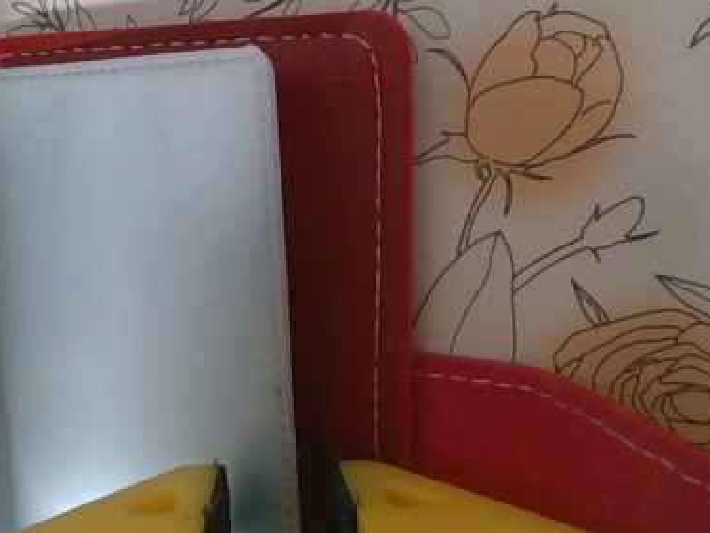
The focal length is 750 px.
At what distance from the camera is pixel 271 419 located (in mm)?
96

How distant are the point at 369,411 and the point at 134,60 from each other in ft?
0.178

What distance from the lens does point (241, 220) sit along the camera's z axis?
91mm

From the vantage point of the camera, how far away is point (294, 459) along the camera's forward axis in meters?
0.098

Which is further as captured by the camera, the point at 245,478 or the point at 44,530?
the point at 245,478

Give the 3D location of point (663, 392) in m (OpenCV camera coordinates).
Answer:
(0.034, 0.014, 0.089)

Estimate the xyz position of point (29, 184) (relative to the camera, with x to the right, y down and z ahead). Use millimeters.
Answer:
(-46, -12, 101)

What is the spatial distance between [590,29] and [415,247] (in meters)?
0.032

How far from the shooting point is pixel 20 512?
0.116m

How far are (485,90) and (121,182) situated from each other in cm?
4.8

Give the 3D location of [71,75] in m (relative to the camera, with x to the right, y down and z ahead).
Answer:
(-0.038, -0.026, 0.095)

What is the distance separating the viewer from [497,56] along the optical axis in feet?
0.288

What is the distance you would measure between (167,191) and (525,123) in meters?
0.045

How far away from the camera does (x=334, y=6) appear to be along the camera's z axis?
92 mm

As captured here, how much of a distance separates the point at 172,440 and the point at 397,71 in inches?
2.25

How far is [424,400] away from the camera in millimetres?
95

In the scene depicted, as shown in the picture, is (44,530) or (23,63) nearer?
(44,530)

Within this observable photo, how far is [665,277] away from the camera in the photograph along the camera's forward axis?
87 millimetres

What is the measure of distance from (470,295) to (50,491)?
0.071m

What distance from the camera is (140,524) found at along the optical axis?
0.074 metres
